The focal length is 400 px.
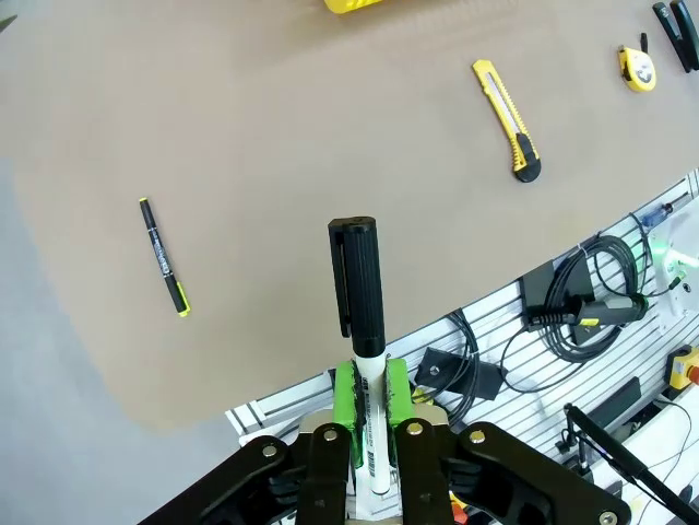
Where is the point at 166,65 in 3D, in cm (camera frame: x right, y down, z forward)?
(-19.2, -21.2, 35.5)

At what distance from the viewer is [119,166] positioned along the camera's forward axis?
371 mm

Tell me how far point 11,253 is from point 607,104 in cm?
178.9

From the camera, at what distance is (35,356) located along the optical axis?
120.1 centimetres

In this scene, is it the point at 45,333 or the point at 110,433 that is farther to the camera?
the point at 110,433

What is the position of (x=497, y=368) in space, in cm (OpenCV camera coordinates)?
(24.8, 17.0, 60.2)

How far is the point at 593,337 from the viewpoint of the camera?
619mm

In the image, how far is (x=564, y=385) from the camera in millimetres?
636

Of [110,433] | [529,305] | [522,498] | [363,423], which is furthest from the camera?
[110,433]

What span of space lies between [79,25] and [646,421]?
122.2 cm

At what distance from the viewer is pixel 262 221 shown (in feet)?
1.301

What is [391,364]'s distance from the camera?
0.140 m

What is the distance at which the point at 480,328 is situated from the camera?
59.7cm

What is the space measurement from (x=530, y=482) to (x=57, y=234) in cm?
49.5

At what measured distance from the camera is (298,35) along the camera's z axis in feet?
1.185

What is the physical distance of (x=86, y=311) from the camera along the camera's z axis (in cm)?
39.7

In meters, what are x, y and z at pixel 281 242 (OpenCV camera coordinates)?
(-0.067, -0.022, 0.402)

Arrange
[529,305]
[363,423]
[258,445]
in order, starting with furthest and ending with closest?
1. [529,305]
2. [363,423]
3. [258,445]

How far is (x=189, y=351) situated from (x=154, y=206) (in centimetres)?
16.6

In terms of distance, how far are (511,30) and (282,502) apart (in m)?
0.487

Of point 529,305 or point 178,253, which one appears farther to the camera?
point 529,305

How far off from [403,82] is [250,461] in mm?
384

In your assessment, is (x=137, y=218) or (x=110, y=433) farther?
(x=110, y=433)
